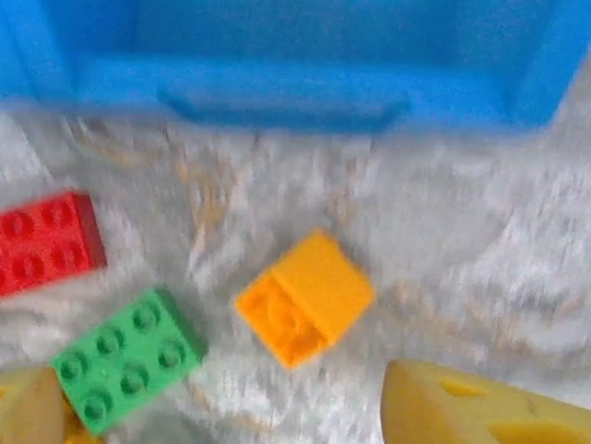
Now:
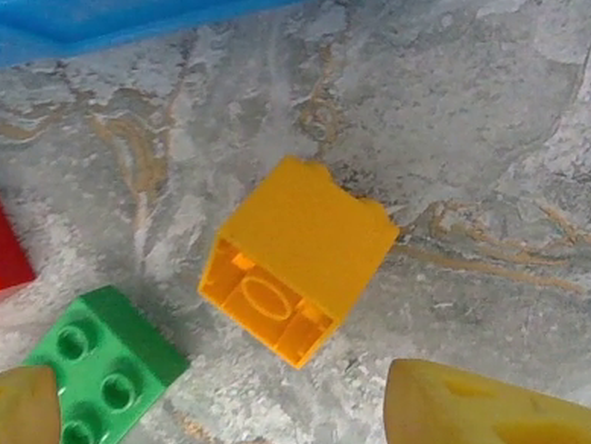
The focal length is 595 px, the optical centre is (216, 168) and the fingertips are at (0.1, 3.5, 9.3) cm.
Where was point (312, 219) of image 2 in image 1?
[327, 274]
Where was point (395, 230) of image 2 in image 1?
[373, 292]
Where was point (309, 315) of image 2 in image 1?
[309, 335]
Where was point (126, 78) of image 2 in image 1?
[210, 142]
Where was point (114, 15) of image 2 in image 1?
[231, 111]
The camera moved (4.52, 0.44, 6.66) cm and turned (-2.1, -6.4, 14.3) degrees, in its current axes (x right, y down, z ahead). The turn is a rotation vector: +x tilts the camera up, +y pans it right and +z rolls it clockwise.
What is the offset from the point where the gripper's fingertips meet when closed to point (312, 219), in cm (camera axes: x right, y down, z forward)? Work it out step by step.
Match in image 1: (327, 274)
Lens distortion: small
Corrected for the turn = (327, 274) rotated by (2.1, 6.4, -14.3) degrees = (417, 215)
Parallax in x = 417 − 312 = 105 px
Pixels from centre = 417 − 216 = 201 px
Depth = (focal length × move right − pixels from centre × move ahead) / parallax = (595 × 4.52 − 201 × 6.66) / 105 = (2689.4 − 1338.66) / 105 = 1350.74 / 105 = 12.9 cm
Right of the camera = (x − centre x) × depth / focal length = (312 − 216) × 12.9 / 595 = 2.1 cm
Down from the camera = (y − centre y) × depth / focal length = (219 − 168) × 12.9 / 595 = 1.1 cm
Offset = (right, down, depth) − fingertips = (2.1, 1.1, 12.9) − (0.1, 3.5, 9.3) = (2.0, -2.4, 3.6) cm
Between the fingers? no
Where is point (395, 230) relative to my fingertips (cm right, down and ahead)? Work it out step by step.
Match in image 1: (373, 292)
Lens distortion: small
Corrected for the turn = (373, 292) rotated by (2.1, 6.4, -14.3) degrees = (469, 222)
Parallax in x = 469 − 395 = 74 px
Pixels from centre = 469 − 216 = 253 px
Depth = (focal length × move right − pixels from centre × move ahead) / parallax = (595 × 4.52 − 253 × 6.66) / 74 = (2689.4 − 1684.98) / 74 = 1004.42 / 74 = 13.6 cm
Right of the camera = (x − centre x) × depth / focal length = (395 − 216) × 13.6 / 595 = 4.1 cm
Down from the camera = (y − centre y) × depth / focal length = (230 − 168) × 13.6 / 595 = 1.4 cm
Offset = (right, down, depth) − fingertips = (4.1, 1.4, 13.6) − (0.1, 3.5, 9.3) = (4.0, -2.1, 4.3) cm
Between the fingers? no
